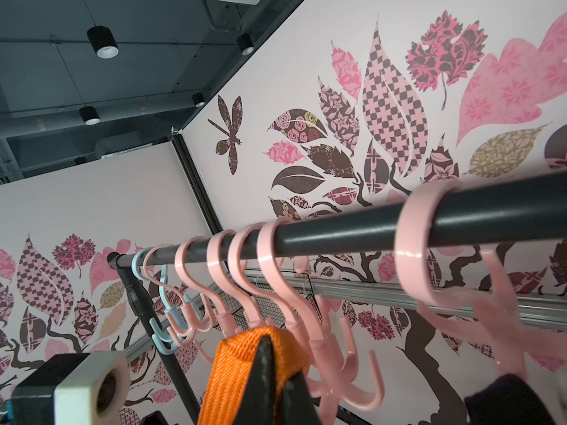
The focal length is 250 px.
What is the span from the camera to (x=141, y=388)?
0.702 metres

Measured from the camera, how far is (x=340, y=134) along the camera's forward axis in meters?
0.469

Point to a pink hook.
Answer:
(338, 362)

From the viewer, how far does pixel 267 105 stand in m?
0.554

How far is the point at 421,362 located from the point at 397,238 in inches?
24.47

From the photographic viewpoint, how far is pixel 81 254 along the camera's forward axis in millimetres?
645

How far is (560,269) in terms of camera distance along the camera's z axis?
0.355m

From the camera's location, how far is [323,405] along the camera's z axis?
5.97 inches

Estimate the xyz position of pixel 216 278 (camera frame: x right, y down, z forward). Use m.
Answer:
(-0.047, 0.043, 0.174)

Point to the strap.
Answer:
[230,370]

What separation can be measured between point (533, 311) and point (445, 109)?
0.299m

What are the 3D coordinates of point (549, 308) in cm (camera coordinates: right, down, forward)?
(36.9, 12.5, 35.8)

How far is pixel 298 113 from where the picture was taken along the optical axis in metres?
0.510

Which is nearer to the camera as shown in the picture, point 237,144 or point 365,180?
point 365,180

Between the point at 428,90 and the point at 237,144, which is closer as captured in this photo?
the point at 428,90

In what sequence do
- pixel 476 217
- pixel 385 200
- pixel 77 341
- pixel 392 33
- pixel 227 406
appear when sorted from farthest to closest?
pixel 77 341 → pixel 385 200 → pixel 392 33 → pixel 227 406 → pixel 476 217

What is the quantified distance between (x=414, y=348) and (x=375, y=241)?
1.926ft

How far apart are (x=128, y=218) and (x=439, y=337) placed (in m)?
0.838

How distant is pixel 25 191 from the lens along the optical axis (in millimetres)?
584
